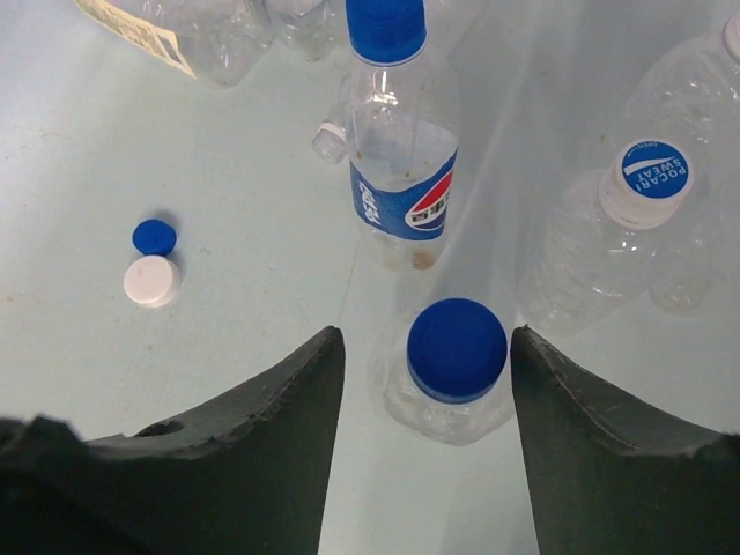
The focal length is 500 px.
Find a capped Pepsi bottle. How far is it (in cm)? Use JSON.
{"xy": [402, 174], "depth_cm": 25.1}
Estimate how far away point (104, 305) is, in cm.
38.6
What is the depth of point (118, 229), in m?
0.406
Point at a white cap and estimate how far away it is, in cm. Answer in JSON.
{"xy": [152, 280], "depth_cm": 38.3}
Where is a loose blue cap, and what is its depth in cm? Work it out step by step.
Location: (154, 237)
Opposite edges: (132, 237), (176, 237)
Apparent span = 176 - 132 = 44 px
Actual span ~ 3.4 cm
Distance from the camera = focal length * actual span / apparent span = 500 * 3.4 / 44 = 38.6 cm
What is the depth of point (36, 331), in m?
0.380
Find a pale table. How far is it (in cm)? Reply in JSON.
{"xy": [73, 150], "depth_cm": 42.8}
